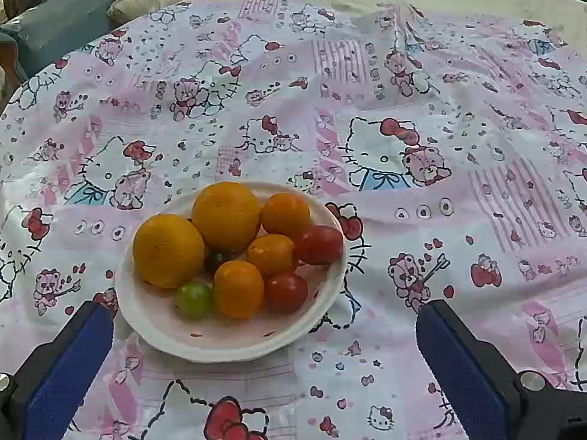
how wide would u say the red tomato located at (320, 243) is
38 mm
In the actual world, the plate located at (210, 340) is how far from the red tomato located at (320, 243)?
113 mm
